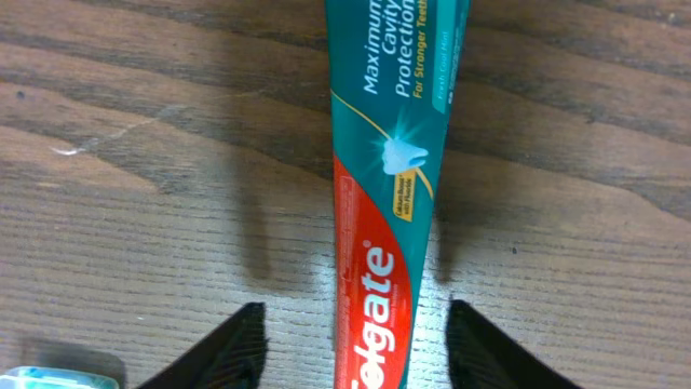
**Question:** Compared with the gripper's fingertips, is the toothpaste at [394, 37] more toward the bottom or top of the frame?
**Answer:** Top.

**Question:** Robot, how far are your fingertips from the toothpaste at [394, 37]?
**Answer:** 7.1 centimeters.

